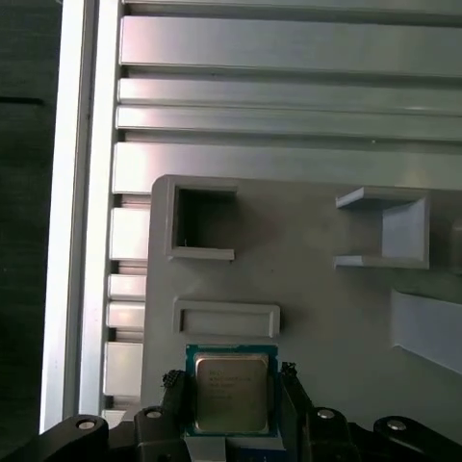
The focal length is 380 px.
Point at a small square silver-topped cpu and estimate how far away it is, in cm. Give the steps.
Position in the image: (232, 380)
Opposite edges: (231, 354), (231, 432)
Size in pixels = 432 - 354 = 78 px
Actual size ≈ 3.1 cm
Depth = focal length · actual size / size in pixels = 380 · 3.1 / 78 = 15.1 cm
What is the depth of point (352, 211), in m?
0.222
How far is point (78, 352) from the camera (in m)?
0.229
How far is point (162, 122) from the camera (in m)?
0.233
